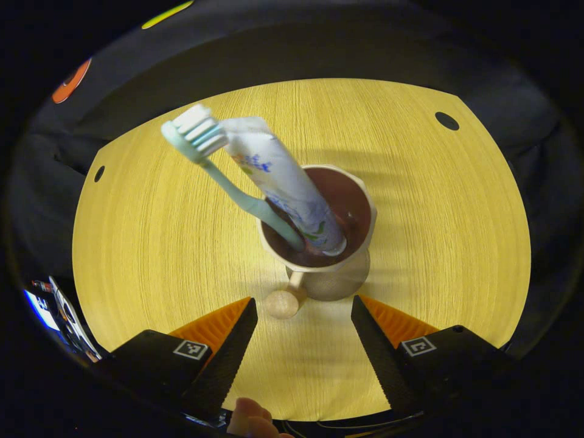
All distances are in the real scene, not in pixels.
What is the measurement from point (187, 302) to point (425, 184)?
498mm

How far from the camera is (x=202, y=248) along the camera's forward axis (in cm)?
31.2

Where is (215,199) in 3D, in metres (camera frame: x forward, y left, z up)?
(0.330, 0.138, 0.041)

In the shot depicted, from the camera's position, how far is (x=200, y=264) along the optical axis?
1.001 ft

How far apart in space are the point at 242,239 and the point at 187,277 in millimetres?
136

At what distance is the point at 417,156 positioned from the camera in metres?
0.300

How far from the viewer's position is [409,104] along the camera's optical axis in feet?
1.067

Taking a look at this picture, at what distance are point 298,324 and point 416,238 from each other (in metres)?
0.243

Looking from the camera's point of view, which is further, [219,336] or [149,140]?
[149,140]

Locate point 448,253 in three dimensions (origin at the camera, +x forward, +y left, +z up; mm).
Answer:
(248, -267, -66)

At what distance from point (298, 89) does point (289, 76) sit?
0.085 m

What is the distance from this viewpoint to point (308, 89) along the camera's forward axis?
357 millimetres

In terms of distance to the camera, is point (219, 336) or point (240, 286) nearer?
point (219, 336)

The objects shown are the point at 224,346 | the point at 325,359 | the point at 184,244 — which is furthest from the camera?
the point at 184,244

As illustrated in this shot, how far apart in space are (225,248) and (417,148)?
0.416 metres

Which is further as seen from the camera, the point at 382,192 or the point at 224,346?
the point at 382,192

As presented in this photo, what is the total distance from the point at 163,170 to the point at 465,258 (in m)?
0.649

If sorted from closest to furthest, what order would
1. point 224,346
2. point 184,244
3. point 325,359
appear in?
point 224,346
point 325,359
point 184,244

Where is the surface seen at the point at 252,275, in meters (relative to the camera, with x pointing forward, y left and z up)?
(0.289, 0.062, -0.100)

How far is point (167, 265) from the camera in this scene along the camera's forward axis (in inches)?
12.30

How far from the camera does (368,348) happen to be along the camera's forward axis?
91mm

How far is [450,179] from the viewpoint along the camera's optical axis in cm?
28.1

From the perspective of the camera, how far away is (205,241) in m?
0.315
